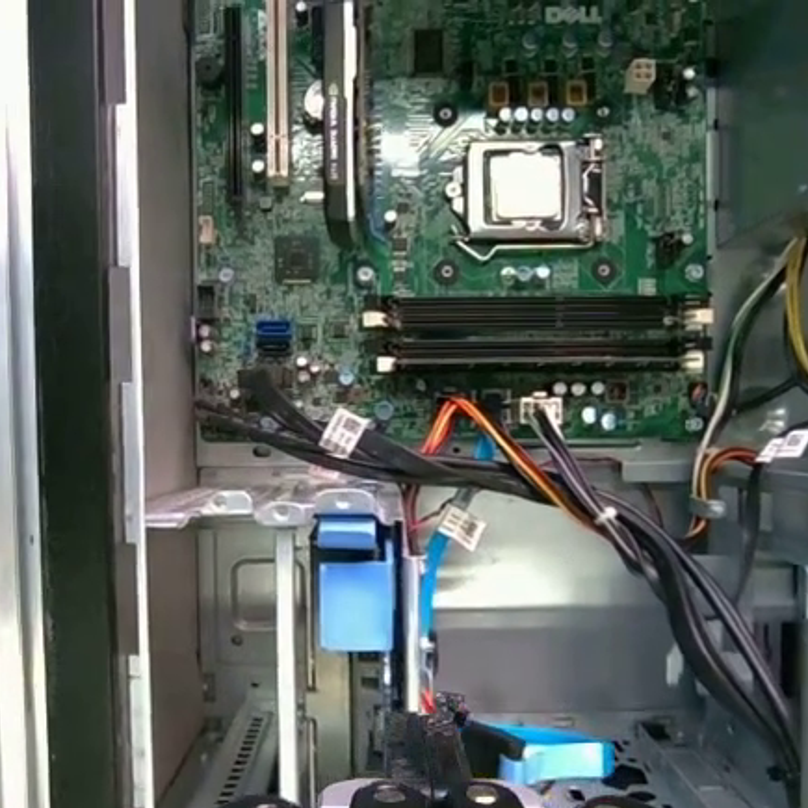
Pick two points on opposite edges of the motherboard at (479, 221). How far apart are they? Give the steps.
Actual size ≈ 24.6 cm
Edge pixels: (195, 221), (706, 221)
Size in the image = 706 - 195 = 511 px
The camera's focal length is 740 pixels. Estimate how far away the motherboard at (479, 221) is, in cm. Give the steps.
Distance = focal length * actual size / size in the image = 740 * 24.6 / 511 = 35.6 cm
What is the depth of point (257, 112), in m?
0.348
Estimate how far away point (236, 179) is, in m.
0.343
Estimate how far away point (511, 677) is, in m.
0.381
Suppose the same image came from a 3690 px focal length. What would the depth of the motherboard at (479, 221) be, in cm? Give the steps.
Distance = focal length * actual size / size in the image = 3690 * 24.6 / 511 = 177.6 cm
